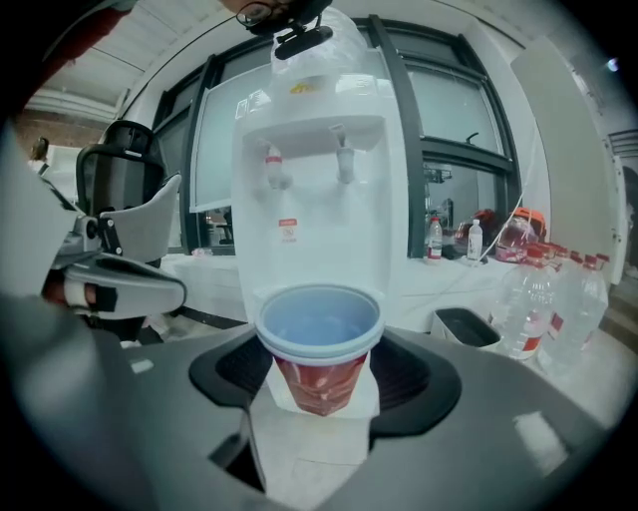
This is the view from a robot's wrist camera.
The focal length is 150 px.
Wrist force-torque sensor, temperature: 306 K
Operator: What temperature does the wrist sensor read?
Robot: The wrist sensor reads 306 K.
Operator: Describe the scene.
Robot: A gripper is holding a cup in front of a white water dispenser with two taps. Plastic bottles stand to the right, and there is an office chair to the left. Dark-framed windows are behind the dispenser.
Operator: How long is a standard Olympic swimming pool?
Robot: 50 metres
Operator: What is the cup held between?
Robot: The gripper's two black-padded jaws
Operator: What's nearer the camera in this picture, the spot at x=421, y=274 or the red tap near x=274, y=167?
Robot: red tap near x=274, y=167
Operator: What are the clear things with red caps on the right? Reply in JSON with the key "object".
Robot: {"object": "plastic bottles"}
